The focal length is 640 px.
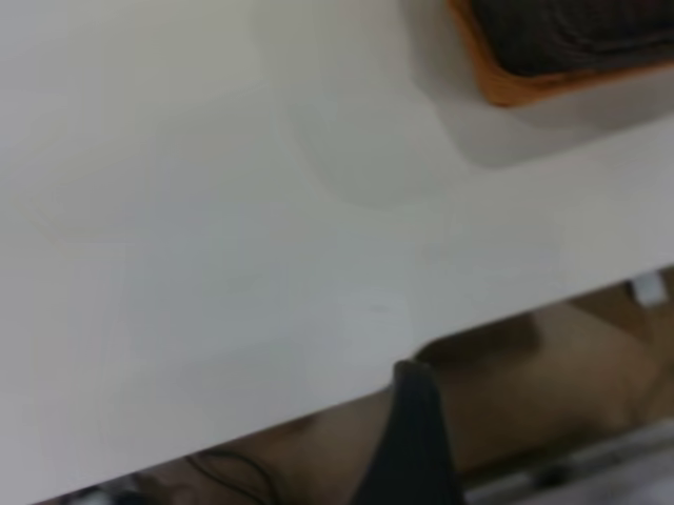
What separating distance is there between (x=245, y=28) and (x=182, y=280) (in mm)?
228

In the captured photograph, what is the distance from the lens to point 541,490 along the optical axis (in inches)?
48.44

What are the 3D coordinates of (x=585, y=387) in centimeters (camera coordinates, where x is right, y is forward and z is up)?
(49.5, 133.9, -26.3)

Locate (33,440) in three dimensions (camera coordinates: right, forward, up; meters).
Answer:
(-0.233, 0.488, -0.135)

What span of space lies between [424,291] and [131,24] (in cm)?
34.0

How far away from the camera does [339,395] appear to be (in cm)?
50.6

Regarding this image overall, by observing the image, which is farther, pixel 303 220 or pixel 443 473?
pixel 303 220

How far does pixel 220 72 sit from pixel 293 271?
0.611 ft

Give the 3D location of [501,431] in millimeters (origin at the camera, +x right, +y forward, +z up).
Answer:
(319, 1315, -349)

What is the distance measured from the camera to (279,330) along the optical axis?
51.4 cm

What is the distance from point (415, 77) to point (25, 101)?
1.079 ft

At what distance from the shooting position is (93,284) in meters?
0.514

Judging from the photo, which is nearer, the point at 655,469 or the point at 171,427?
the point at 171,427

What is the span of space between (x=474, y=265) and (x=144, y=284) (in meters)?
0.268

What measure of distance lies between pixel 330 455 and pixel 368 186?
852mm

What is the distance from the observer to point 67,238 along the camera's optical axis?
520 mm

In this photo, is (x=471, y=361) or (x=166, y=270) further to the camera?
(x=471, y=361)

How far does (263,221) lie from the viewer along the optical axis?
0.533 m

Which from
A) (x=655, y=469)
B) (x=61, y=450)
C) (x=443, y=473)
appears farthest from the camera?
(x=655, y=469)

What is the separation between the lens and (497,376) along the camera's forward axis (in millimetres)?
1326

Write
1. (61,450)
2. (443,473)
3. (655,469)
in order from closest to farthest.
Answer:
1. (443,473)
2. (61,450)
3. (655,469)

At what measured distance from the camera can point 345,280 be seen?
1.726 feet

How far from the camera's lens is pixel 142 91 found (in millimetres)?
549
